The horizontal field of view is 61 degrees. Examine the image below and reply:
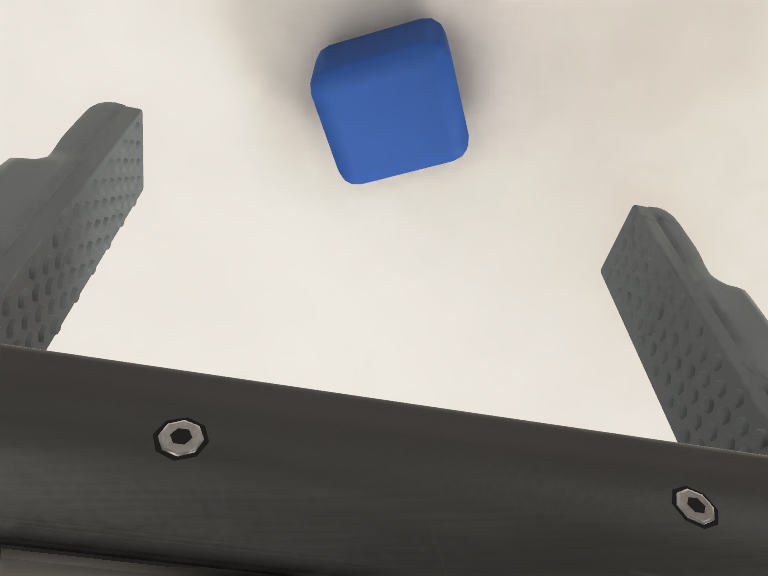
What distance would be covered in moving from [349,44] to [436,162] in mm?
42

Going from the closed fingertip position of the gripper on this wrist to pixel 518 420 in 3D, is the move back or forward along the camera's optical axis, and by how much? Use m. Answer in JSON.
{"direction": "back", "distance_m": 0.081}

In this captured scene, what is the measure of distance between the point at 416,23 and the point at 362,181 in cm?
4.7

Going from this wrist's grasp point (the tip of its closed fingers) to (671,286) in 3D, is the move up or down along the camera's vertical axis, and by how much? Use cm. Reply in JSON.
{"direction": "down", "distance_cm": 2.1}

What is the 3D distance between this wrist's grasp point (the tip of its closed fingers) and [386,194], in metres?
0.081

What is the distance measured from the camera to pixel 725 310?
0.121 m

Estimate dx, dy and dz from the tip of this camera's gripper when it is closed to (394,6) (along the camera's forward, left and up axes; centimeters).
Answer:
(4.2, -0.2, 6.2)

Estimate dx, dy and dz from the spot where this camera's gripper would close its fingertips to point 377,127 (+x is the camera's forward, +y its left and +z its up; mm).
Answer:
(31, 3, 23)

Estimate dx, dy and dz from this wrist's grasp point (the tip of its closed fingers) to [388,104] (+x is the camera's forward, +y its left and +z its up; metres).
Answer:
(0.027, 0.000, 0.029)

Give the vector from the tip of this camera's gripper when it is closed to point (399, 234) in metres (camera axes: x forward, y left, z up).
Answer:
(0.090, -0.004, -0.001)

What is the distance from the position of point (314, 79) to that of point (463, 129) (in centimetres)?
4.4

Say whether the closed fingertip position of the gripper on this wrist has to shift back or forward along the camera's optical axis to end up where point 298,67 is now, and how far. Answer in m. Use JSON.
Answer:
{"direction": "forward", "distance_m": 0.053}

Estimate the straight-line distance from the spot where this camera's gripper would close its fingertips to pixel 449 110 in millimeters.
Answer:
43

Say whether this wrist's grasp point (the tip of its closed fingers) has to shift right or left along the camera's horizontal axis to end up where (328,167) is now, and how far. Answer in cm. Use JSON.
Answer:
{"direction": "left", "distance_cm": 2.1}

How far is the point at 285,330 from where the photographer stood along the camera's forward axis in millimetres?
269

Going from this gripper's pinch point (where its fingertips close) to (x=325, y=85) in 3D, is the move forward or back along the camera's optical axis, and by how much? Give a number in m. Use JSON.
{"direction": "forward", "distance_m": 0.025}

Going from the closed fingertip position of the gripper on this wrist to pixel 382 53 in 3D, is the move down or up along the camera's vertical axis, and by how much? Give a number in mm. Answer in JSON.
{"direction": "up", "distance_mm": 41}

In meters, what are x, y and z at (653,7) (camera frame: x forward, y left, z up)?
(0.194, -0.080, 0.083)

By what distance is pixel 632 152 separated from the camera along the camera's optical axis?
22.2cm

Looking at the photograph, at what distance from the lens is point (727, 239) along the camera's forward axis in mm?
243
